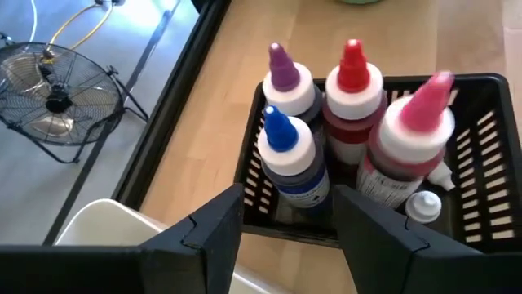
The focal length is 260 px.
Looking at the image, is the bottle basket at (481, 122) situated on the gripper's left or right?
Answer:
Looks like right.
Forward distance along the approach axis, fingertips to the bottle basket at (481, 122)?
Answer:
The bottle basket at (481, 122) is 6 cm ahead.
